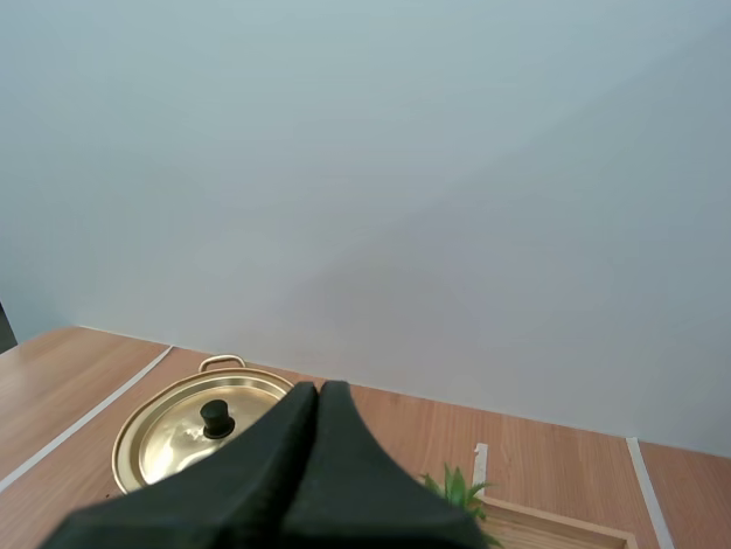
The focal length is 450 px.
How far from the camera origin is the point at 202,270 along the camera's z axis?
0.595 metres

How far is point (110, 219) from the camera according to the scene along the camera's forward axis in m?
0.605

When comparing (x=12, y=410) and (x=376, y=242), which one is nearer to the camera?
(x=376, y=242)

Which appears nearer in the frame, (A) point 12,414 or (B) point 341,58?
(B) point 341,58

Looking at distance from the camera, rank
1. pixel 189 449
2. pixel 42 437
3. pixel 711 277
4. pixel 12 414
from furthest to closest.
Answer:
1. pixel 12 414
2. pixel 42 437
3. pixel 711 277
4. pixel 189 449

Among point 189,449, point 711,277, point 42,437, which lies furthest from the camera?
point 42,437

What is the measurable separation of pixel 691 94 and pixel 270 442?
44.3 cm

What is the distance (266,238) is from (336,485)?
0.501 meters

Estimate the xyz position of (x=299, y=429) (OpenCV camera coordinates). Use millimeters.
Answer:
(-13, 30, 87)

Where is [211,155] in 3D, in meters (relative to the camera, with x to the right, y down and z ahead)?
(-0.176, -0.136, 0.520)

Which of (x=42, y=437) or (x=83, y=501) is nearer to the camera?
(x=83, y=501)

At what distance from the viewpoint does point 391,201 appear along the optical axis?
481 millimetres

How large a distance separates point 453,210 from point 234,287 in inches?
11.90

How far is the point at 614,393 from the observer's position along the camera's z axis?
494 millimetres

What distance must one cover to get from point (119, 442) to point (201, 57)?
1.263 ft

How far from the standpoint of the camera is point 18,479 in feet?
1.471

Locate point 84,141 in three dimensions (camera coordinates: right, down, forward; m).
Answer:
(-0.349, -0.165, 0.563)

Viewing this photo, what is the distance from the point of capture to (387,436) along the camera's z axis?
51.0 cm

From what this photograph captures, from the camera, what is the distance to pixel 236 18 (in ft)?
1.468

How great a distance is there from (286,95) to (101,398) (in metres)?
0.431

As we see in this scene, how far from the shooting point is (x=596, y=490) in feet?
1.456

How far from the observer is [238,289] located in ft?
1.938

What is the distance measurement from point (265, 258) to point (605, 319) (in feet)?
1.279
